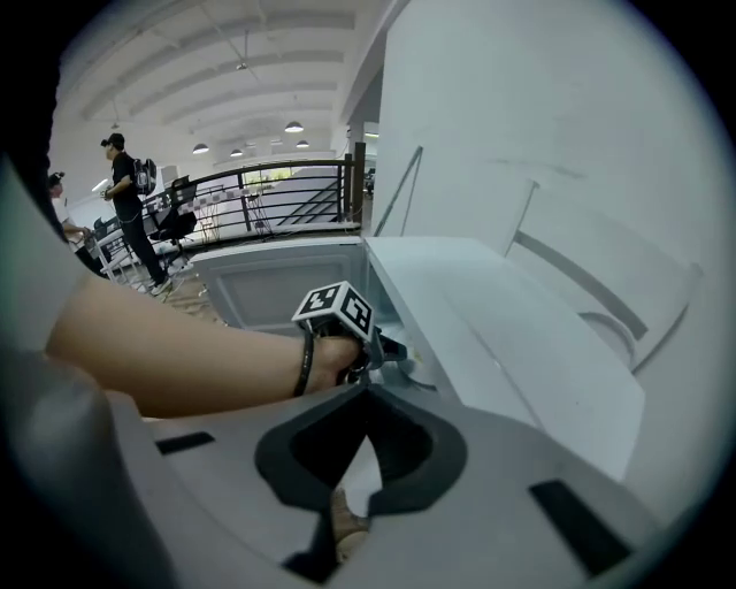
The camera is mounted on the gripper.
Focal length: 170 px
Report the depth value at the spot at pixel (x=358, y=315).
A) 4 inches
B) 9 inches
B
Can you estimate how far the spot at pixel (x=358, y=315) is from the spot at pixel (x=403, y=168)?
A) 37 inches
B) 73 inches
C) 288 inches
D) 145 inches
A
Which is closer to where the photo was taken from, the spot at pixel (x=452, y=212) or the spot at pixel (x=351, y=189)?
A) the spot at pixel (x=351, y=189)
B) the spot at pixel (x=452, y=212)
B
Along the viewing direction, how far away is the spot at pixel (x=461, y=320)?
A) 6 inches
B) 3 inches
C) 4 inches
A
